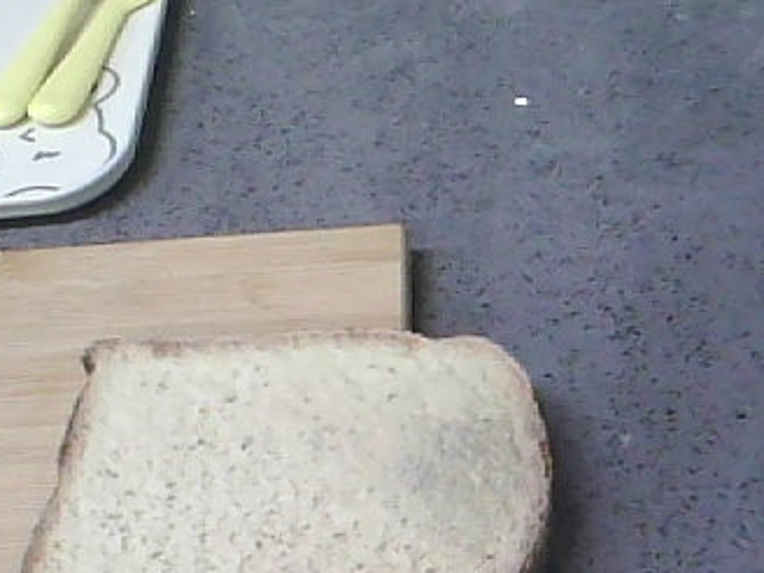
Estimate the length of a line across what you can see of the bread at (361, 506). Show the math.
Actual span ~ 13.7 cm
Opposite edges: (47, 506), (548, 506)
Span in the image = 548 - 47 = 501 px
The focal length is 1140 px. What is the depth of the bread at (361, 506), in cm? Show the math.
Distance = focal length * actual span / span in the image = 1140 * 13.7 / 501 = 31.2 cm
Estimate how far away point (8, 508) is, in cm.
34.3
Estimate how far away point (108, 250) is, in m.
0.417
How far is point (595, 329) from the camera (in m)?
0.385
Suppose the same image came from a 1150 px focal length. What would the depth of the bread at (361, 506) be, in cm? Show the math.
Distance = focal length * actual span / span in the image = 1150 * 13.7 / 501 = 31.4 cm
